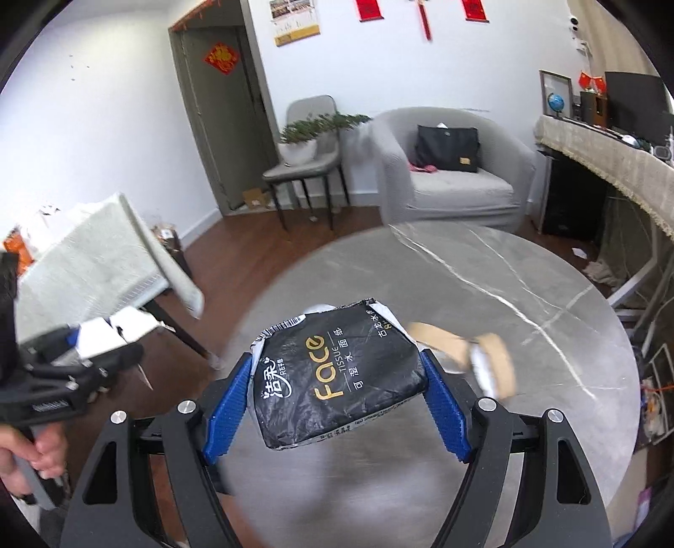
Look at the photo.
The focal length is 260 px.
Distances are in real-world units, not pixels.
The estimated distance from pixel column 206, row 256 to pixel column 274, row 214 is 0.65 m.
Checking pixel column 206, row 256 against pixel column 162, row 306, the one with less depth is pixel column 162, row 306.
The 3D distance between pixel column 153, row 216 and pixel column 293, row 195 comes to 1.07 m.
